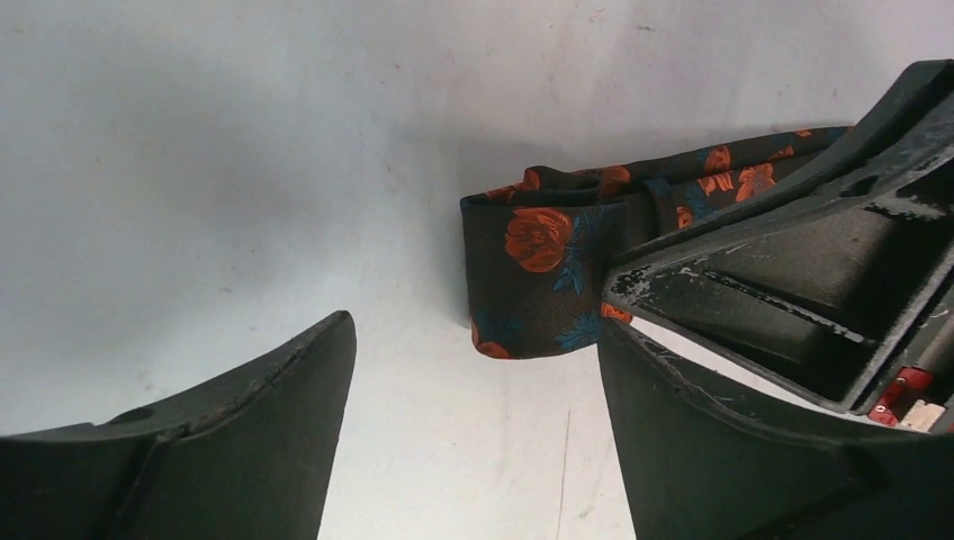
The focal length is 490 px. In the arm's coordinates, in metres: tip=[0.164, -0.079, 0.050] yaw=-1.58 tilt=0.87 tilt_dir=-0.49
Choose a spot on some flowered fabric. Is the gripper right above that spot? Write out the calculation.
Flowered fabric: at (548, 225)
Spot straight below the gripper: (415, 301)
Gap right in the image ~ 0.029 m
Gap up in the image ~ 0.031 m
Image right, in the arm's axes = (cos(yaw), sin(yaw)) = (cos(-1.58), sin(-1.58)) = (-0.009, -1.000)
Image up, in the arm's axes = (-sin(yaw), cos(yaw)) = (1.000, -0.009)
Move = gap right * image right + gap up * image up = 0.029 * (-0.009, -1.000) + 0.031 * (1.000, -0.009) = (0.031, -0.029) m
Goal = tip + move = (0.164, -0.079) + (0.031, -0.029) = (0.195, -0.108) m
Distance to move = sqrt(0.031**2 + (-0.029)**2) = 0.042 m
Lined up (within 0.02 m)? 0.042 >= 0.02, so no
